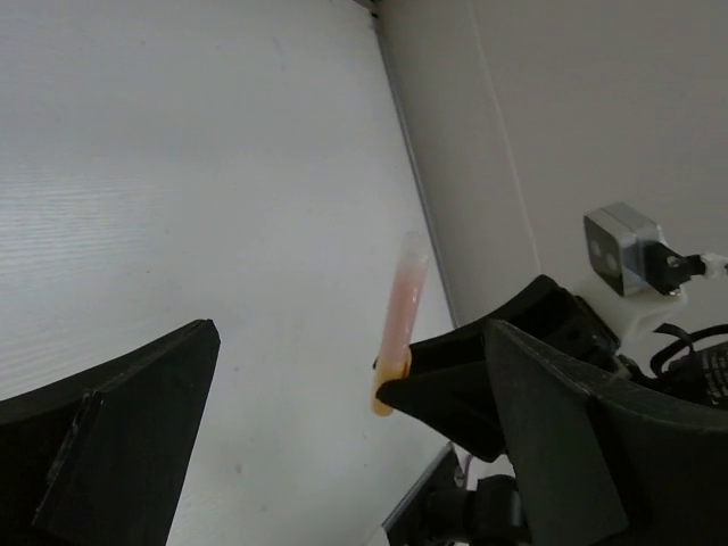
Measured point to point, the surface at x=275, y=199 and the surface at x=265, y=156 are 4.7 cm apart.
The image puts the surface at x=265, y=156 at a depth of 47.4 cm.
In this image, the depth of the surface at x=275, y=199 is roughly 47.5 cm.
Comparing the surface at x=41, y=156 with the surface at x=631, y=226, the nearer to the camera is the surface at x=631, y=226.
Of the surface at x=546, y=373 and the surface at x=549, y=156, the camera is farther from the surface at x=549, y=156.
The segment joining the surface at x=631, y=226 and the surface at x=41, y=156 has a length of 37.3 cm.
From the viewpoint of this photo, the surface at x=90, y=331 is 30.5 cm away.
